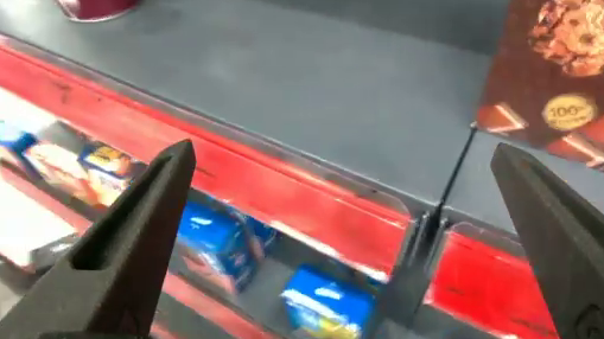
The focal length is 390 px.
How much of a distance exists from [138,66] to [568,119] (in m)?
0.271

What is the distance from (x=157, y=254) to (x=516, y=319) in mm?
160

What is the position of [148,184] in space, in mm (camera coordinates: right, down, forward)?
(-39, 4, 101)

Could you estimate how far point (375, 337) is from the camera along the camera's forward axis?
549mm

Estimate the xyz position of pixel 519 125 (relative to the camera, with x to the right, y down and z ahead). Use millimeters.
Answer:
(114, -23, 198)

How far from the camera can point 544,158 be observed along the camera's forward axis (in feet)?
0.652

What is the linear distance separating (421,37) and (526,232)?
0.691 feet

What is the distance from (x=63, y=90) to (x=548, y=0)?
12.19 inches

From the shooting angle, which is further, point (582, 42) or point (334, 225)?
point (334, 225)

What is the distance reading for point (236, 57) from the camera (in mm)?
281

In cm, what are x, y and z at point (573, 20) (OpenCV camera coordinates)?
(11.2, -6.1, 15.3)

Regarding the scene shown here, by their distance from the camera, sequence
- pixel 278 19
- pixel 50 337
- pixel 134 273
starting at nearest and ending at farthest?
1. pixel 50 337
2. pixel 134 273
3. pixel 278 19

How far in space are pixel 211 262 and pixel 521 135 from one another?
1.395ft

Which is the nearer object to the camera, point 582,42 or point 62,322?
point 62,322

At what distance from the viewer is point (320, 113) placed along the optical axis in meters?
0.236

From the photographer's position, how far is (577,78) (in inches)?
6.58

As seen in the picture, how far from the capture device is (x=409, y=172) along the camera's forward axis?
20.2 cm

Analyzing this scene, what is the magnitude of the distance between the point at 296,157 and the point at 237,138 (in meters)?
0.037

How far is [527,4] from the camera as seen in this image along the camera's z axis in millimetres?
159

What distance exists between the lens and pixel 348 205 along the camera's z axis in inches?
7.81

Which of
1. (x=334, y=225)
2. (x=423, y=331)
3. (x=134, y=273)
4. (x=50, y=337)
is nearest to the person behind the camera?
(x=50, y=337)

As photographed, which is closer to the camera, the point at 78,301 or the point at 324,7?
the point at 78,301

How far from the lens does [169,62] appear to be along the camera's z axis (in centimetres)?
28.4
